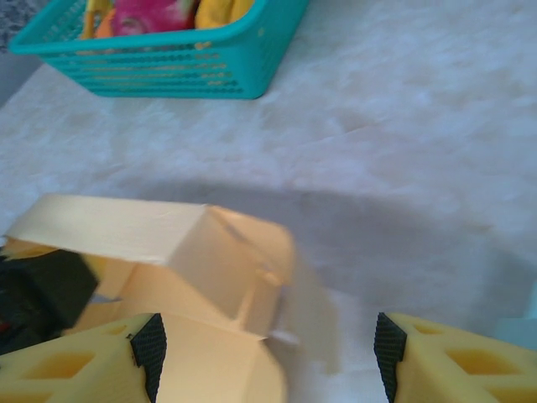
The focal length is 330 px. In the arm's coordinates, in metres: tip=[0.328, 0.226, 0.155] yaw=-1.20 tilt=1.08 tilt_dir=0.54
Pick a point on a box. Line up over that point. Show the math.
Box: at (202, 269)
Spot straight below the gripper: (338, 383)
Offset right in the image ≈ -0.044 m
Offset up in the image ≈ 0.039 m
Image right, in the arm's axes = (cos(yaw), sin(yaw)) = (cos(-1.20), sin(-1.20)) = (0.362, -0.932)
Image up, in the arm's axes = (-sin(yaw), cos(yaw)) = (0.932, 0.362)
Move = offset right × image right + offset up × image up = -0.044 × (0.362, -0.932) + 0.039 × (0.932, 0.362) = (0.020, 0.055) m
Goal = tip + move = (0.328, 0.226) + (0.020, 0.055) = (0.348, 0.281) m
Length of the move = √(0.020² + 0.055²) = 0.059 m
Lined up before the move (within 0.02 m)? 0.059 ≥ 0.02, so no
